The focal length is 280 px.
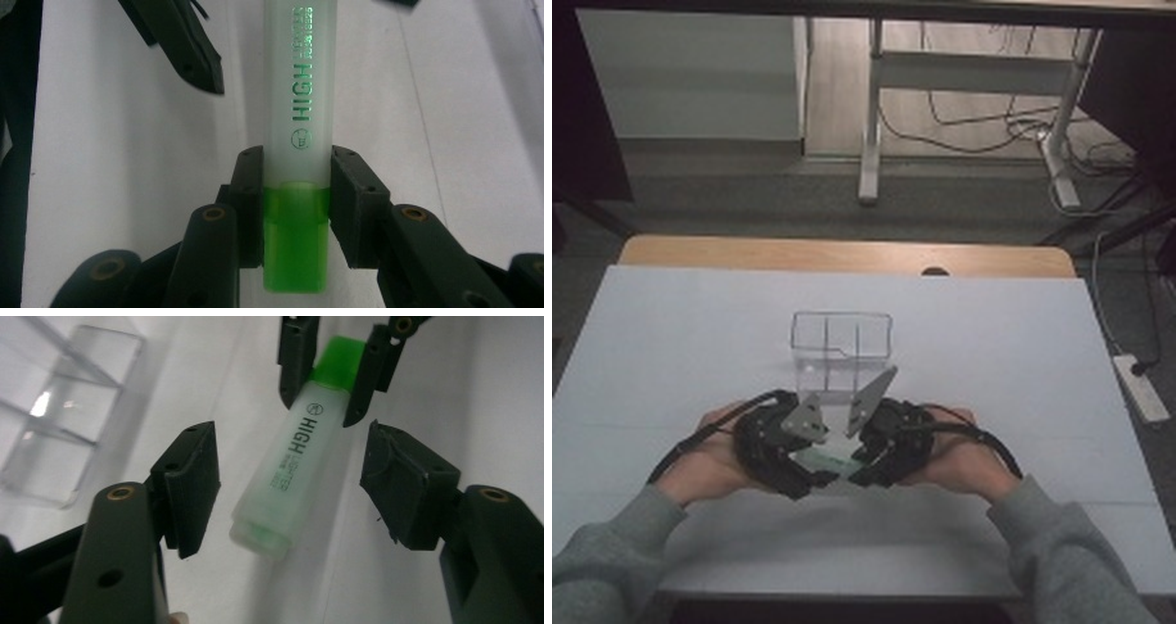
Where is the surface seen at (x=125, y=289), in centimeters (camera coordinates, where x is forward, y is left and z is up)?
(5.1, 2.7, -2.5)

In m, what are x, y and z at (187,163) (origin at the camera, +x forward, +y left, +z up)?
(0.137, 0.041, -0.005)

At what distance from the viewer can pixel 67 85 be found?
0.149 meters

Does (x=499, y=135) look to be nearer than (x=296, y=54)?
No

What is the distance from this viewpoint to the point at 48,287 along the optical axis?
0.130m

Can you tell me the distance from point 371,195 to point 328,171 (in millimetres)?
17

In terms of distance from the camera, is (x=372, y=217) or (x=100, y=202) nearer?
(x=372, y=217)

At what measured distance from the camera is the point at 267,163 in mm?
84

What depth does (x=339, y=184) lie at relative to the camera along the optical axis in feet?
0.262

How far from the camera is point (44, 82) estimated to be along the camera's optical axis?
0.491ft

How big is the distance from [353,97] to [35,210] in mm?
167

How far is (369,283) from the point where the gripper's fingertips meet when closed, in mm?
62

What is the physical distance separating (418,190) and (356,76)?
0.063 meters

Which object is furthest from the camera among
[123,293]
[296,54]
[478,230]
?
[478,230]

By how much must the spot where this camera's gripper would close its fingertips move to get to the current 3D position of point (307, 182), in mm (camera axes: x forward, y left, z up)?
(-32, -1, -2)

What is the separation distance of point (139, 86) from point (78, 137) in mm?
40

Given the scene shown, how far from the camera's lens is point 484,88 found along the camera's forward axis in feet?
0.447

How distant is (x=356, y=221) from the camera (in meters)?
0.072

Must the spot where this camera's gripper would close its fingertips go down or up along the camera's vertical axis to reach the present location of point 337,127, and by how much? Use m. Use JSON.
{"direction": "up", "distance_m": 0.019}

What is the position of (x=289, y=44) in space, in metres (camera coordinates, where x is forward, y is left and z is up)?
(0.075, -0.005, 0.029)

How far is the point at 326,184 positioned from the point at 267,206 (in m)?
0.019

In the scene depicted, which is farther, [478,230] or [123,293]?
[478,230]

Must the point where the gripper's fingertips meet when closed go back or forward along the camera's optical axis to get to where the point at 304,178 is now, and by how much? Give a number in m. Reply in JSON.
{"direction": "back", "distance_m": 0.032}

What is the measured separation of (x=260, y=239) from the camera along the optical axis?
7.4 cm

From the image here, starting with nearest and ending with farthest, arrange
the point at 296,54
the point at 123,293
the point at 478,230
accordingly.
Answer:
the point at 123,293 < the point at 296,54 < the point at 478,230

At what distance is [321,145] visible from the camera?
0.262 ft

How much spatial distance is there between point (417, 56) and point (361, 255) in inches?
4.50
